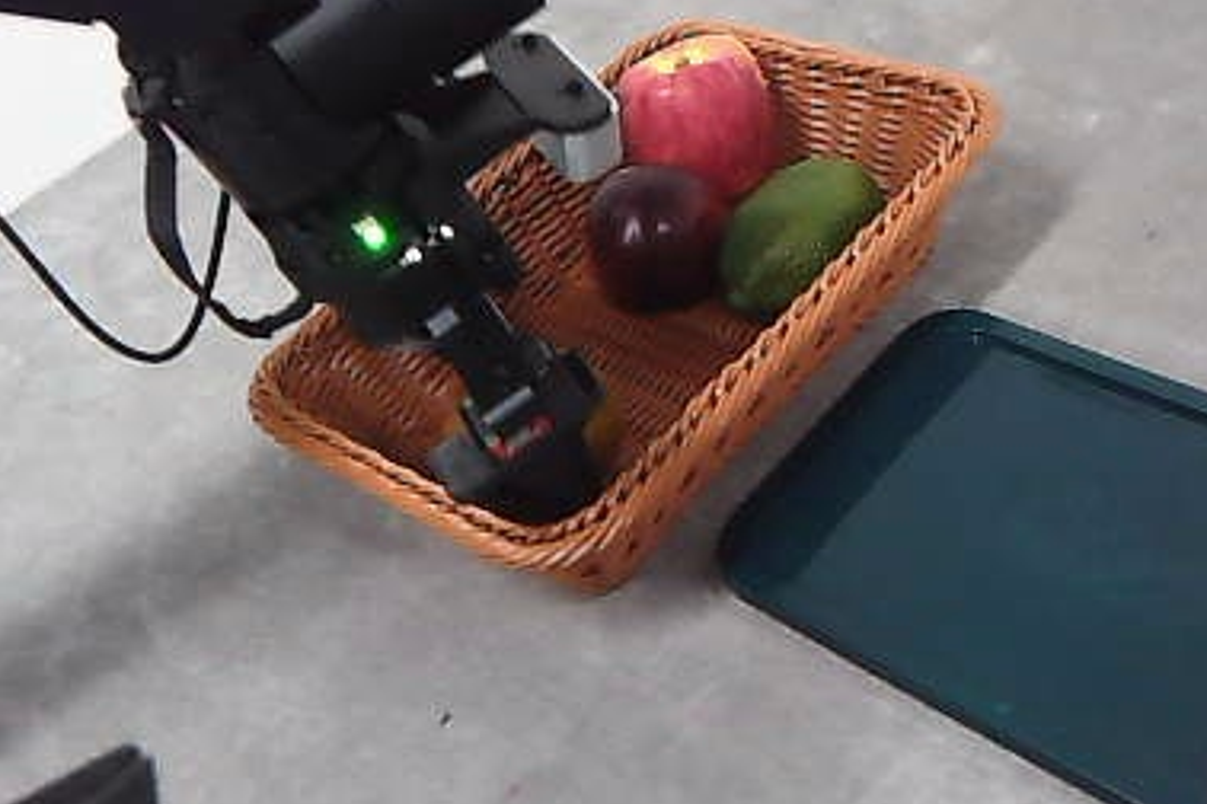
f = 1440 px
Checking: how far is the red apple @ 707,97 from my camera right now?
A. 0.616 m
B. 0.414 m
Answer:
A
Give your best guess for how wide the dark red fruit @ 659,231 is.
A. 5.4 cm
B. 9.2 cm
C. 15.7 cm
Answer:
A
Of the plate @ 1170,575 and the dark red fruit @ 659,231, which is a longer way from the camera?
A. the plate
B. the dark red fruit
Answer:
B
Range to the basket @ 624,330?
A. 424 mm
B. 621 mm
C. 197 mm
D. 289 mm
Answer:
B
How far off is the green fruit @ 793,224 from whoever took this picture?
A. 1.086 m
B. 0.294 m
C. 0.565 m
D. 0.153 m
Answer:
C
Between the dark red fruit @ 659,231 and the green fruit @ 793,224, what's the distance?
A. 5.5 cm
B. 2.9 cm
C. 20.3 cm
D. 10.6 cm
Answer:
A
